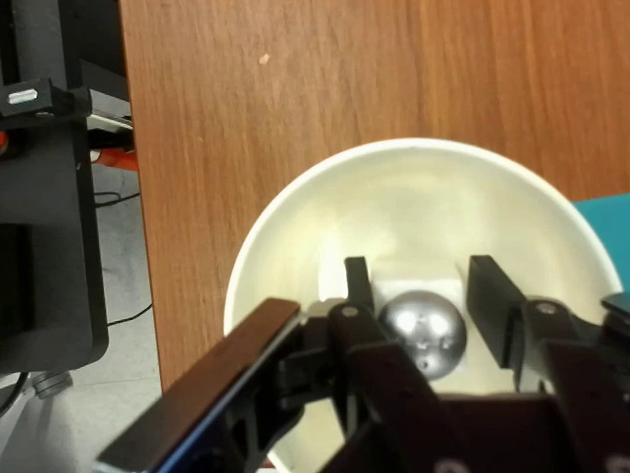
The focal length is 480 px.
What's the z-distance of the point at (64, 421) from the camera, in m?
About 1.124 metres from the camera.

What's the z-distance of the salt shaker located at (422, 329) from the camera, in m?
About 0.140 metres from the camera.

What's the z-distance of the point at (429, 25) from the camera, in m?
About 0.211 metres from the camera.

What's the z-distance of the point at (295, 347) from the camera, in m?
About 0.122 metres from the camera.

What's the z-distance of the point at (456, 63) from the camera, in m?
About 0.209 metres from the camera.

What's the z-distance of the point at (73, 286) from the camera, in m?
About 0.318 metres from the camera.

